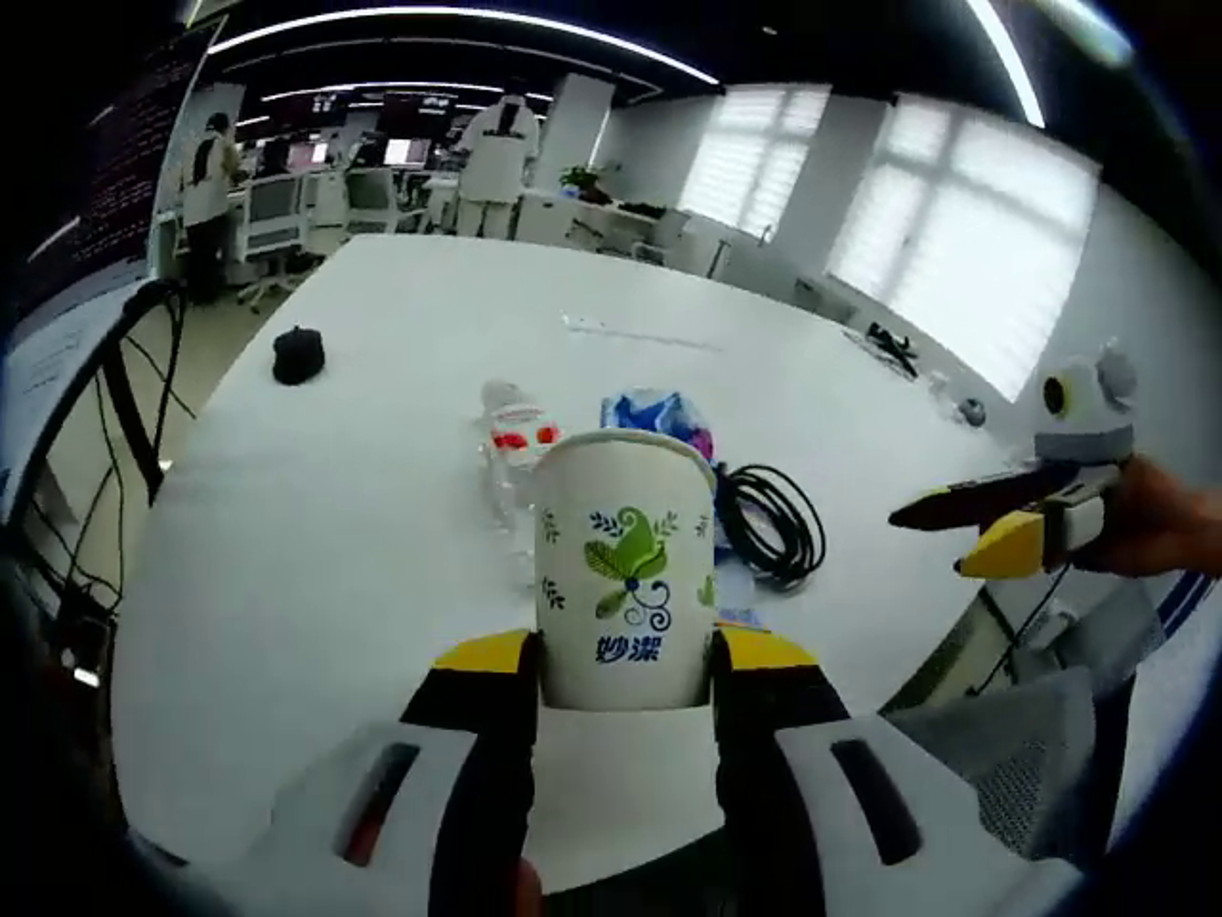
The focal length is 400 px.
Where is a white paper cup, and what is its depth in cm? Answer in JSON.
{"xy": [625, 606], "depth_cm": 9.6}
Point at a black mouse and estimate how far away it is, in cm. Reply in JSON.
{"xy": [298, 348], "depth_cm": 29.4}
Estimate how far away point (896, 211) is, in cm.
198.9
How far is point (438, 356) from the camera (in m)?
0.41
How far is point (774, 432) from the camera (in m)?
0.50
